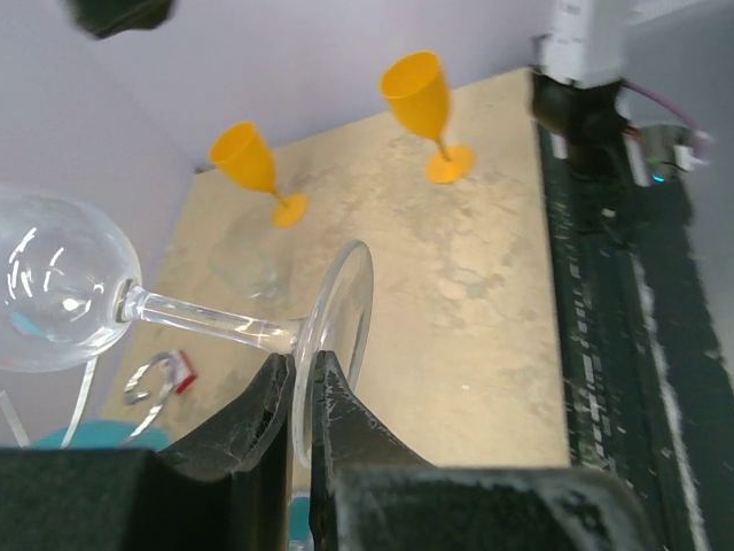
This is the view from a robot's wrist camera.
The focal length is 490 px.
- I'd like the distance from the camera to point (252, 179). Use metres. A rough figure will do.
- 0.75 m.
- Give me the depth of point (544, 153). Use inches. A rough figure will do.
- 26 in.
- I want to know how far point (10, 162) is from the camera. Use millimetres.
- 714 mm.
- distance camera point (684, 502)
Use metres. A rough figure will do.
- 0.41 m.
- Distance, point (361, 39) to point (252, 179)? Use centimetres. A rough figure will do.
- 30 cm.
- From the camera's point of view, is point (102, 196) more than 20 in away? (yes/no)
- Yes.
